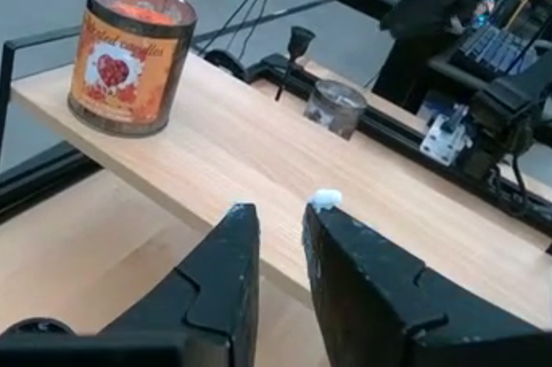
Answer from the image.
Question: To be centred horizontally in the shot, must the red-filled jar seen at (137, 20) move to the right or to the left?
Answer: Right.

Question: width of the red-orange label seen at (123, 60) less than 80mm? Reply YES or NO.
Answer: YES.

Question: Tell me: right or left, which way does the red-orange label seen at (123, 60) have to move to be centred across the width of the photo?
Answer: Right.

